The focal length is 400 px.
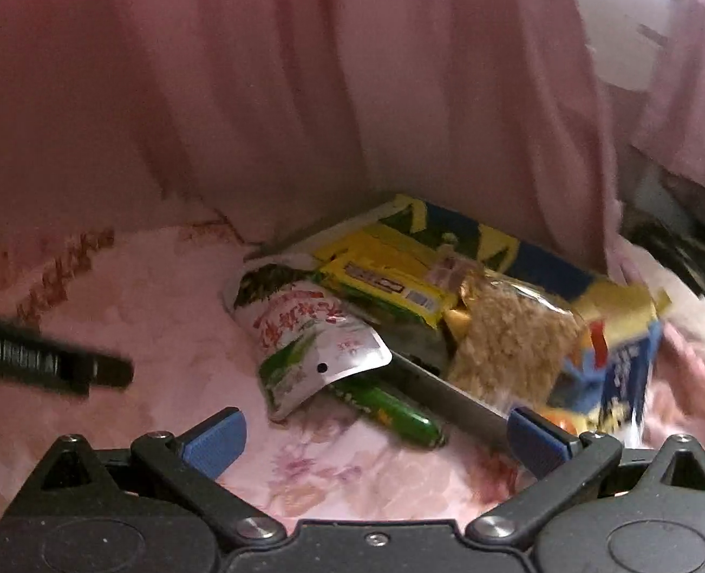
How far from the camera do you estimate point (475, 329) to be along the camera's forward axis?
0.929ft

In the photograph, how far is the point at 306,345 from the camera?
0.840 feet

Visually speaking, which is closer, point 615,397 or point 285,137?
point 615,397

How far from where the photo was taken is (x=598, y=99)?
330 millimetres

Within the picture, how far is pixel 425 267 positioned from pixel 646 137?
20.45 inches

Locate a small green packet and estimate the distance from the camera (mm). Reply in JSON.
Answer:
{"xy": [394, 417], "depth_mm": 245}

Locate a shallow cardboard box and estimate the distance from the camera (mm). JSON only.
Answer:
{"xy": [459, 406], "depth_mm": 256}

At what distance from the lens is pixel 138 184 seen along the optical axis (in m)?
0.472

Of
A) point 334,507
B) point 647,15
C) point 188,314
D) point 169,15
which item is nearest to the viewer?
point 334,507

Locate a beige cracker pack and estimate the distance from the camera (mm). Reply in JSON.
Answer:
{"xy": [513, 341], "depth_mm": 265}

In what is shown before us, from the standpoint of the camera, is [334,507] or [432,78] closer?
[334,507]

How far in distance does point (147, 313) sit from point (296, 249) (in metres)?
0.160

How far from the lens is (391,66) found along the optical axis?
41.1 cm

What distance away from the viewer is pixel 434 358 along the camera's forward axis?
29.0 cm

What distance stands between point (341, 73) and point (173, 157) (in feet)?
0.790

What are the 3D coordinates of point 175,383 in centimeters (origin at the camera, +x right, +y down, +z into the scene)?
(-12.3, 6.5, 25.6)

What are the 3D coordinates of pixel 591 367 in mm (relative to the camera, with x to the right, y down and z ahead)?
(202, 66, 295)

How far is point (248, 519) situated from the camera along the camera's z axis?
0.057 meters

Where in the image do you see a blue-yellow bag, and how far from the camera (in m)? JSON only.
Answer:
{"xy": [621, 368], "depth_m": 0.285}

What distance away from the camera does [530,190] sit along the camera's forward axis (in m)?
0.433

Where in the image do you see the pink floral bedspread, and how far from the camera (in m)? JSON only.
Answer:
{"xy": [145, 287], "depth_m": 0.337}

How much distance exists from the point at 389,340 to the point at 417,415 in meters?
0.064

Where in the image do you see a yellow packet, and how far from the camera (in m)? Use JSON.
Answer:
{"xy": [389, 281], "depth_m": 0.317}
